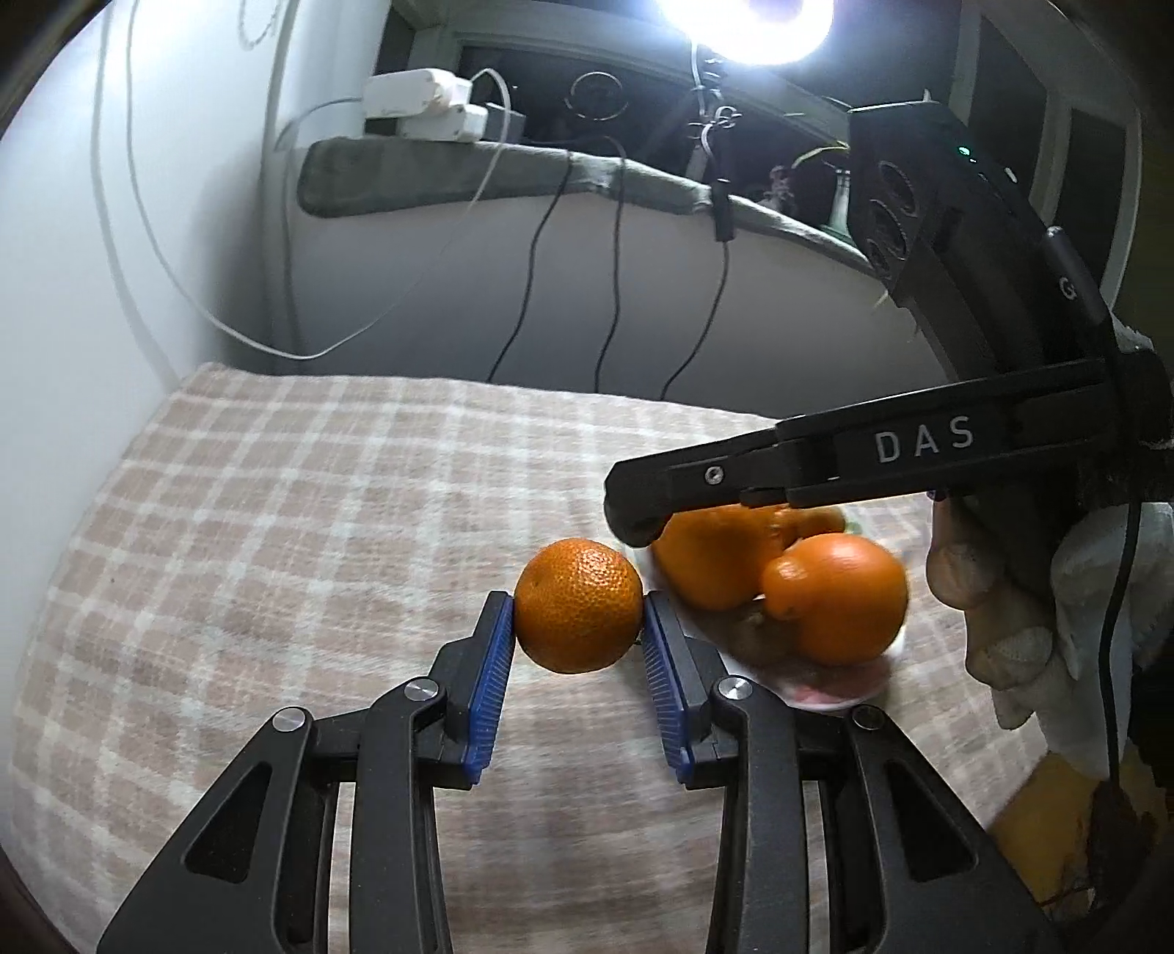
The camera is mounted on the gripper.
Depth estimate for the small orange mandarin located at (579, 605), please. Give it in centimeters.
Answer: 10.6 centimeters
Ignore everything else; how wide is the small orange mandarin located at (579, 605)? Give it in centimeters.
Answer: 3.3 centimeters
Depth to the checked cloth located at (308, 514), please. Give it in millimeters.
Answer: 219 millimeters
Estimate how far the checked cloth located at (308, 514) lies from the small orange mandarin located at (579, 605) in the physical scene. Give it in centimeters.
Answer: 18.8 centimeters
